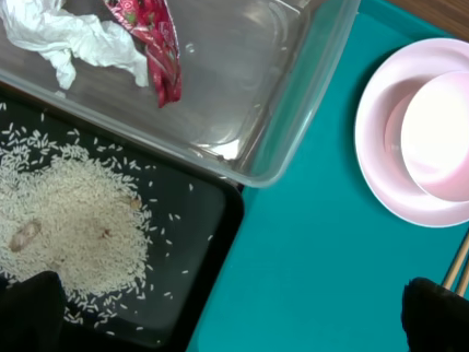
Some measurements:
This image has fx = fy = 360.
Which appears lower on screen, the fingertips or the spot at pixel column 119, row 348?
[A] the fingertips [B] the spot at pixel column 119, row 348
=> B
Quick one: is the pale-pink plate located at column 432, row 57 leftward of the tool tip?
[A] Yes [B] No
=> B
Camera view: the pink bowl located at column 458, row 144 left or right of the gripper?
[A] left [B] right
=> B
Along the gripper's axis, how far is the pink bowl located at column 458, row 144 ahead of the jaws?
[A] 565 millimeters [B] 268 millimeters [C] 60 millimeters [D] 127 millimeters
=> B
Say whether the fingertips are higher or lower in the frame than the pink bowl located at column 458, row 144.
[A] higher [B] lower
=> B
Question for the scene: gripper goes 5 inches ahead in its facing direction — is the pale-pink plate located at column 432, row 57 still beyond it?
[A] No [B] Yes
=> B
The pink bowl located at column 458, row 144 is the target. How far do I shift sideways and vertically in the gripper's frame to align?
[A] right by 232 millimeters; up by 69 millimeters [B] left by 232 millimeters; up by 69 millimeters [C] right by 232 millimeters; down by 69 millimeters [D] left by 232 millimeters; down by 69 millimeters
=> C
